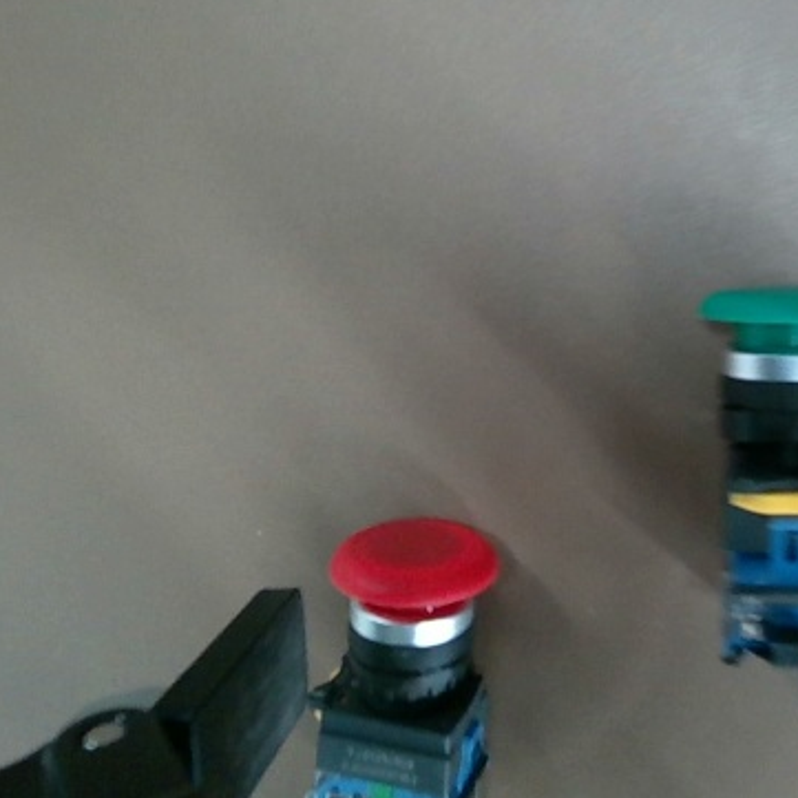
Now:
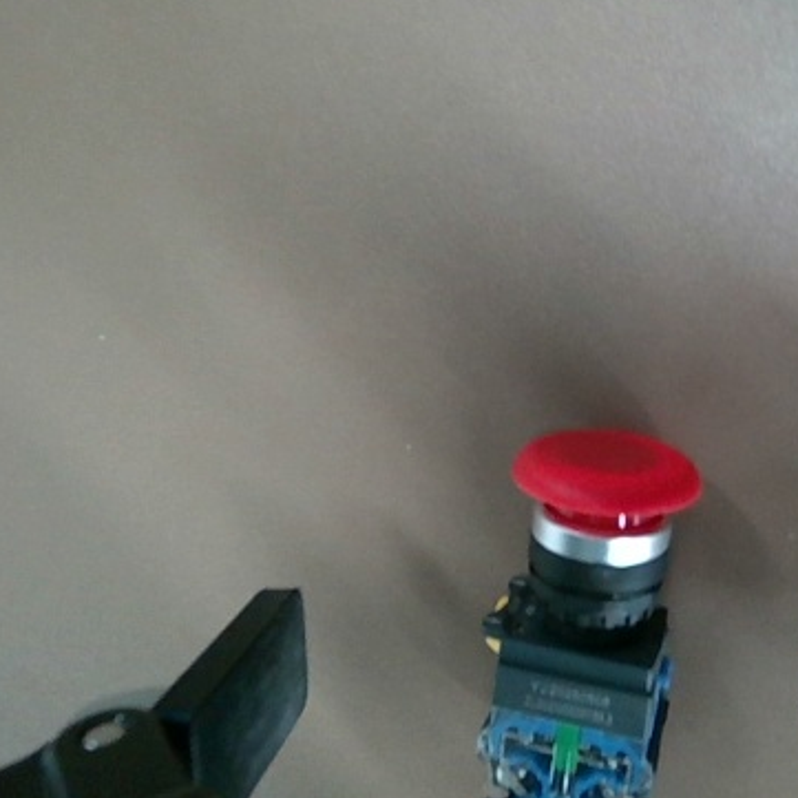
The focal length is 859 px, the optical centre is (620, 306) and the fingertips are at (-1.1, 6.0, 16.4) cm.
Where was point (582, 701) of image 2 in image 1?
[390, 765]
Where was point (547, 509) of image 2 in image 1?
[359, 601]
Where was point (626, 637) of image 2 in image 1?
[429, 707]
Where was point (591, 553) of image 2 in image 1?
[397, 637]
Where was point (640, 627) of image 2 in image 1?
[443, 697]
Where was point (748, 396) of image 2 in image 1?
[545, 483]
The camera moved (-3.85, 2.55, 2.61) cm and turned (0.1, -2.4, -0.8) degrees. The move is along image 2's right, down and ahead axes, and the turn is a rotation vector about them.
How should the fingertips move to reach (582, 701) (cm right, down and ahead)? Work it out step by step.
In image 1: (390, 765)
Lens distortion: small
Without the rotation = (390, 765) rotated by (-0.1, 2.4, 0.8) degrees = (422, 759)
Shift in x = 422 - 582 = -160 px
Pixels from centre = 422 - 620 = -198 px
Depth = (focal length × move right - pixels from centre × move ahead) / shift = (859 × (-3.85) - (-198) × 2.61) / (-160) = (-3307.15 - (-516.78)) / (-160) = -2790.37 / (-160) = 17.4 cm
Right of the camera = (x - centre x) × depth / focal length = (582 - 620) × 17.4 / 859 = -0.8 cm
Down from the camera = (y - centre y) × depth / focal length = (701 - 306) × 17.4 / 859 = 8.0 cm
Offset = (right, down, depth) - fingertips = (-0.8, 8.0, 17.4) - (-1.1, 6.0, 16.4) = (0.3, 2.0, 1.0) cm
Between the fingers? no
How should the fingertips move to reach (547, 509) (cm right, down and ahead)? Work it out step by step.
In image 1: (359, 601)
Lens distortion: small
Without the rotation = (359, 601) rotated by (-0.1, 2.4, 0.8) degrees = (394, 596)
Shift in x = 394 - 547 = -153 px
Pixels from centre = 394 - 620 = -226 px
Depth = (focal length × move right - pixels from centre × move ahead) / shift = (859 × (-3.85) - (-226) × 2.61) / (-153) = (-3307.15 - (-589.86)) / (-153) = -2717.29 / (-153) = 17.8 cm
Right of the camera = (x - centre x) × depth / focal length = (547 - 620) × 17.8 / 859 = -1.5 cm
Down from the camera = (y - centre y) × depth / focal length = (509 - 306) × 17.8 / 859 = 4.2 cm
Offset = (right, down, depth) - fingertips = (-1.5, 4.2, 17.8) - (-1.1, 6.0, 16.4) = (-0.4, -1.8, 1.4) cm
Between the fingers? no
